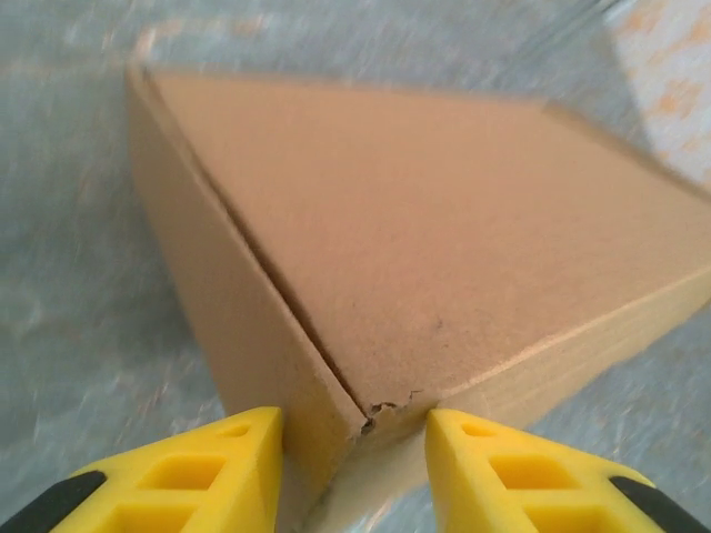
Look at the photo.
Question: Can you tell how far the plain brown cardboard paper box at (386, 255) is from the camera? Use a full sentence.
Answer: The plain brown cardboard paper box at (386, 255) sits 11.3 cm from the camera.

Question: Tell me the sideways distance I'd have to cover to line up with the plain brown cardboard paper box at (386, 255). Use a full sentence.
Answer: The arm's lateral step to align the jaws with the plain brown cardboard paper box at (386, 255) is 0.8 cm to the right.

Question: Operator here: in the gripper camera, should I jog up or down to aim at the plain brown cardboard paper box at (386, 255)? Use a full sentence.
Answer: For pointing at the plain brown cardboard paper box at (386, 255), the required shift in the wrist image is up.

